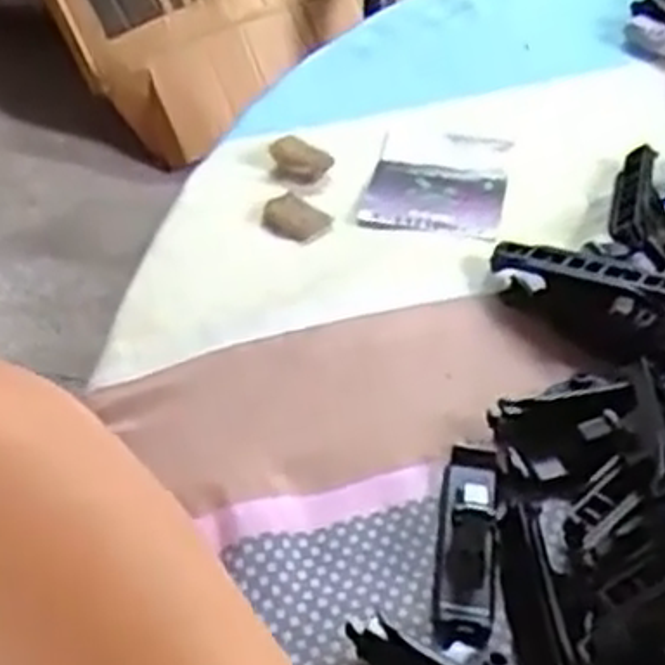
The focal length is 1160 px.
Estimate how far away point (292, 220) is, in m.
0.501
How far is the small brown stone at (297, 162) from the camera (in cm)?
53.5
